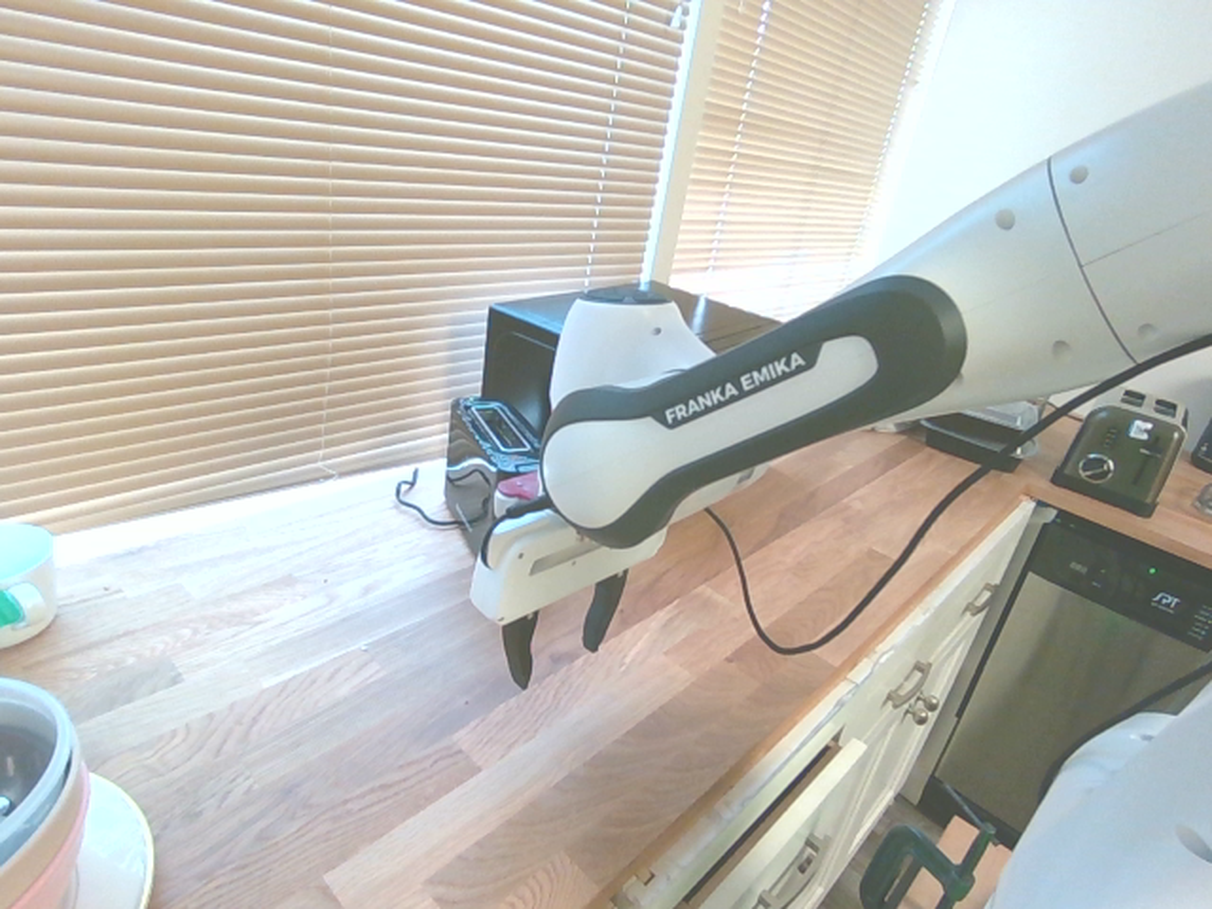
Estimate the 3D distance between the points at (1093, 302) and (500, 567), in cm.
40.1
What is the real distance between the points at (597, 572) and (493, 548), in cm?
11.8
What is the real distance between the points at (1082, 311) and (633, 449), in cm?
22.1
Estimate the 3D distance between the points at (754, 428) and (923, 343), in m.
0.089
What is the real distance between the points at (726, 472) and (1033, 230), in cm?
17.9
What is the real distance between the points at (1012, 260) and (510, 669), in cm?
50.4
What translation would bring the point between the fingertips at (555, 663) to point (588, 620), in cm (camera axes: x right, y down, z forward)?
2.9, -3.6, 1.9
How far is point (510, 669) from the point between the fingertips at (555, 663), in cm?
5.0
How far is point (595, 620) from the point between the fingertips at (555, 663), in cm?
5.4
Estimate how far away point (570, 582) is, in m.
0.627
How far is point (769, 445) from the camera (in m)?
0.385
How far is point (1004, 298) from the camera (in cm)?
33.8
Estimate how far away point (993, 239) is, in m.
0.343
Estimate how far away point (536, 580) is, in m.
0.594
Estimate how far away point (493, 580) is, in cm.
56.8
